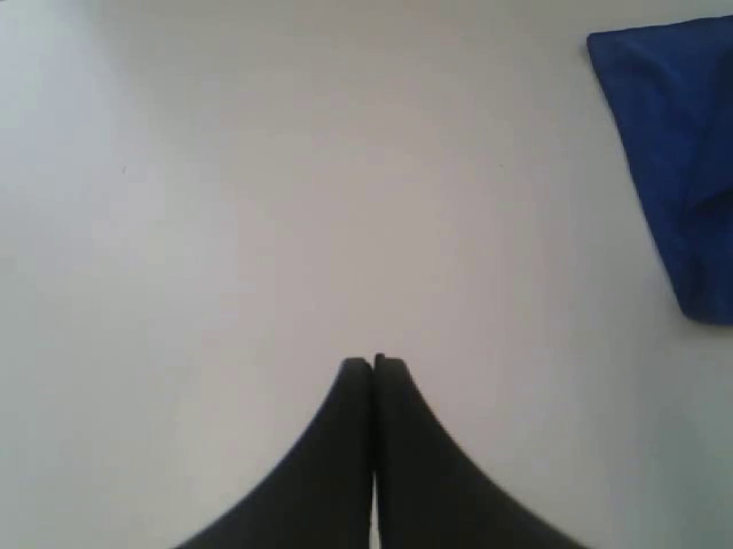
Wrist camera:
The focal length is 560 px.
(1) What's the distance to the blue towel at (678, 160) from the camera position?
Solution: 49.2 cm
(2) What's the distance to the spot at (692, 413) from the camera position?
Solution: 39.5 cm
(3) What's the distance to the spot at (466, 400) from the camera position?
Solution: 41.0 cm
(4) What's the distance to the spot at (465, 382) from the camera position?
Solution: 41.7 cm
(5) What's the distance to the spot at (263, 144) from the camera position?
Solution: 55.5 cm
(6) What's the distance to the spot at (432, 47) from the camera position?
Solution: 60.7 cm
